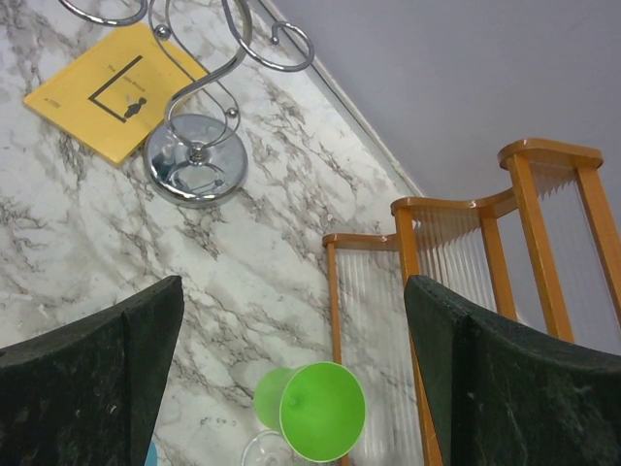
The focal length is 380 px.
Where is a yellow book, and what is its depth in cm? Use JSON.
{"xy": [109, 97], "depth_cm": 53.9}
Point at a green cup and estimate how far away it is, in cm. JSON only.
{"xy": [313, 402], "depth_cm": 42.8}
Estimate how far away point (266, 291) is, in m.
0.532
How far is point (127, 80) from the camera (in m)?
0.556
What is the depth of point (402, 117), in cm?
63.7
